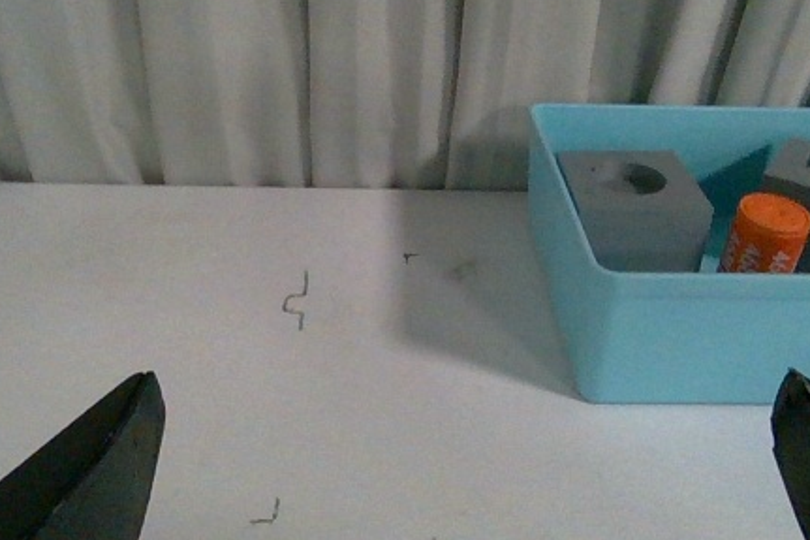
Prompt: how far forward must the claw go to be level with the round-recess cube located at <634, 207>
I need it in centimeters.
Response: Approximately 35.6 cm.

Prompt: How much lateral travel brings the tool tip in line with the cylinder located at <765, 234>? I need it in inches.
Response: Right by 9.1 in.

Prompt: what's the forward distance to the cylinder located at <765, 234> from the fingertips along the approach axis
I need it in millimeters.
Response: Approximately 326 mm.

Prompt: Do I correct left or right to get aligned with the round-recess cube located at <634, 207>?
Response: Right.

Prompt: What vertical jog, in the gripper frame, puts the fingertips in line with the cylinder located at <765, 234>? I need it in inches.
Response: Down by 6.8 in.

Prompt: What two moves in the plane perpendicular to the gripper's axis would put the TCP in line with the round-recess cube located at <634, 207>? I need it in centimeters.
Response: Right by 15.7 cm, down by 17.0 cm.

